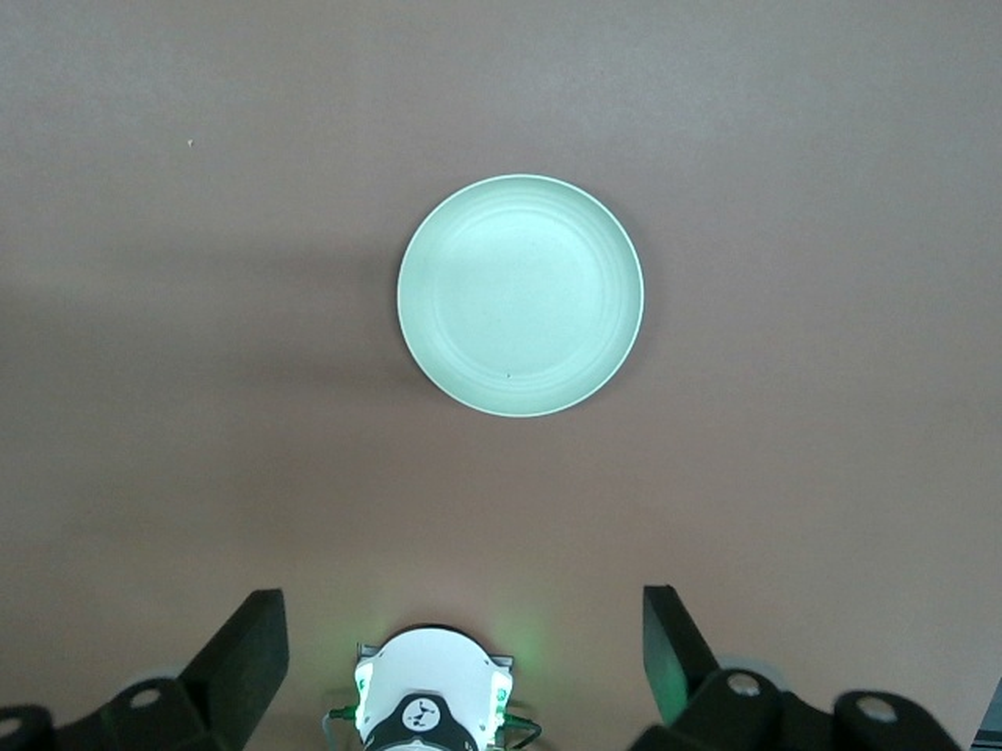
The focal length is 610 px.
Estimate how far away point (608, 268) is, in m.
0.557
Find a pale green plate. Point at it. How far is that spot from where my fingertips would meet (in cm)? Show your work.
Where the fingertips would meet: at (464, 598), depth ≈ 16.4 cm
Pale green plate: at (520, 290), depth ≈ 57.0 cm
Forward = object depth − fingertip depth = 57.0 − 16.4 = 40.6 cm
Right of the fingertips ≈ 2.6 cm
Down from the fingertips ≈ -14.2 cm
Total distance = √(forward² + right² + down²) = √(40.6² + 2.6² + (-14.2)²) = 43.1 cm
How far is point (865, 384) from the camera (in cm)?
59.5
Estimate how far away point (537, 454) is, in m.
0.631
